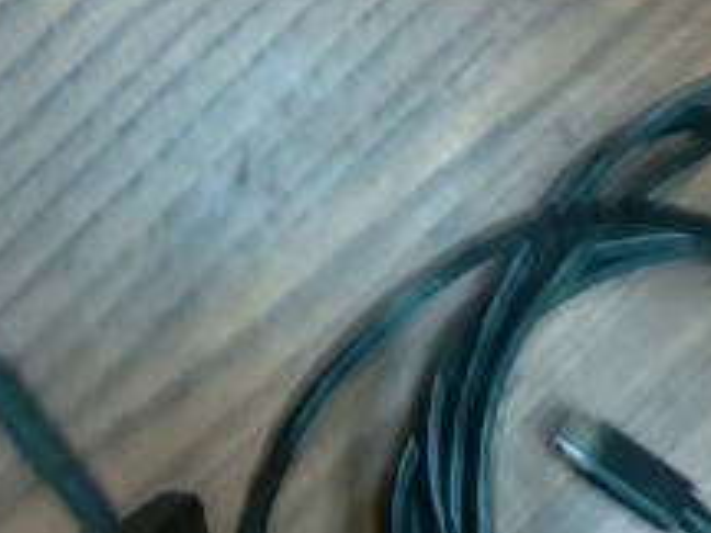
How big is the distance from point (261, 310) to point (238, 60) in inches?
1.93

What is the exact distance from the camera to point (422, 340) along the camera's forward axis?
0.702 ft

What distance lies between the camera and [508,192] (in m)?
0.217

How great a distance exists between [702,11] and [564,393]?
88mm

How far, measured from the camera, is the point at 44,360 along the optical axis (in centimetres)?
20.9

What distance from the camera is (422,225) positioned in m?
0.215

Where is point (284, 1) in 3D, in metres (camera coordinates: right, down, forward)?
(-0.014, -0.053, 0.216)

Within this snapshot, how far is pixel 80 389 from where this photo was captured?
0.209 metres

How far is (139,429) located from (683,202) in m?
0.116

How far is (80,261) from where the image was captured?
211 mm

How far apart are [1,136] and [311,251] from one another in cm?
6.0

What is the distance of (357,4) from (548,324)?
0.075m

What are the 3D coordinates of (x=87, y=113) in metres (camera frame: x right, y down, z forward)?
(-0.049, -0.029, 0.212)

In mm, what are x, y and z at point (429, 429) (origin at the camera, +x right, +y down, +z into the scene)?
(15, 31, 209)

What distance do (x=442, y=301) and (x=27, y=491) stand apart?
0.082 m

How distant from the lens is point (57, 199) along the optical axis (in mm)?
211

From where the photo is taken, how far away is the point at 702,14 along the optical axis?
0.729 feet

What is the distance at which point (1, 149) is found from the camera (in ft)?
0.691
